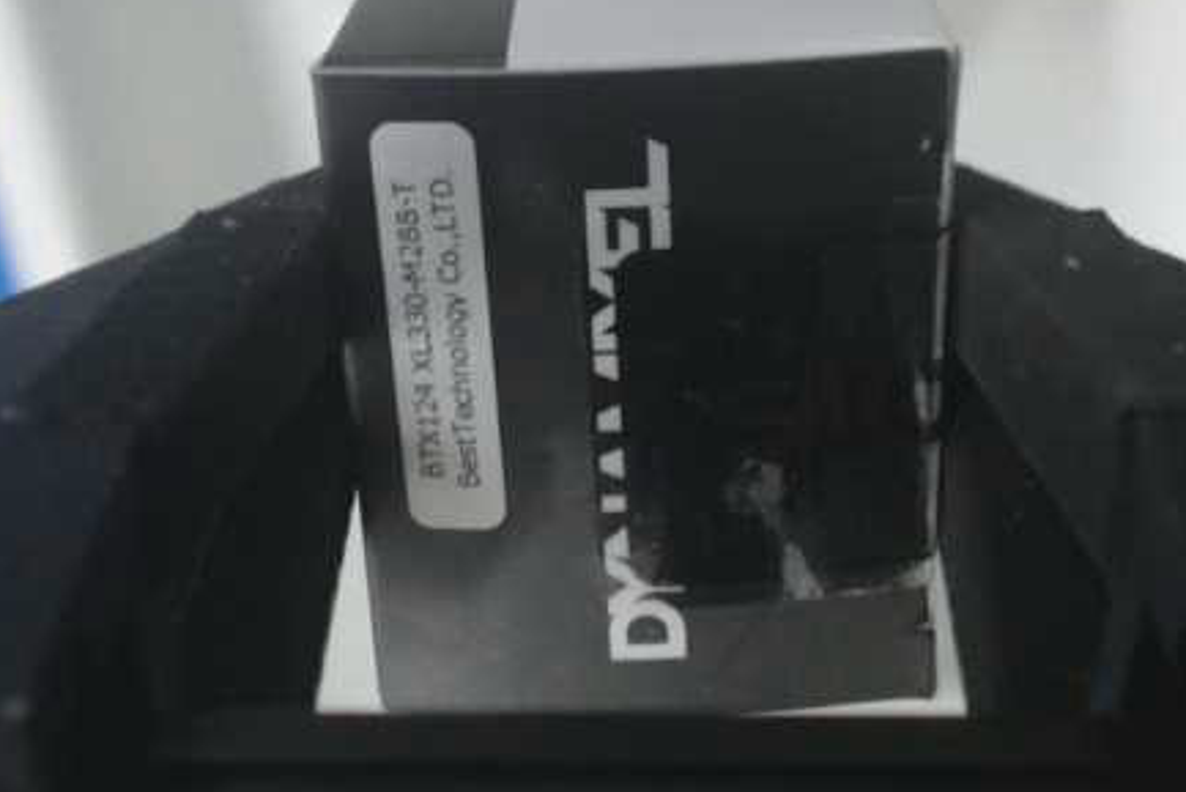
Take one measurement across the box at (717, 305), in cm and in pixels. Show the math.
True size ≈ 4.2 cm
Opposite edges: (349, 305), (943, 305)
Size in pixels = 943 - 349 = 594 px
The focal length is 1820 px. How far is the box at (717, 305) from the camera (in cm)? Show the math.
Distance from the camera = focal length · true size / size in pixels = 1820 · 4.2 / 594 = 12.9 cm
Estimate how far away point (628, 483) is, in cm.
13.4
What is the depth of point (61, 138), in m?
0.205
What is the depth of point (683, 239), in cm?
12.6
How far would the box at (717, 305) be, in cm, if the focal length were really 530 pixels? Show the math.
Distance from the camera = focal length · true size / size in pixels = 530 · 4.2 / 594 = 3.7 cm
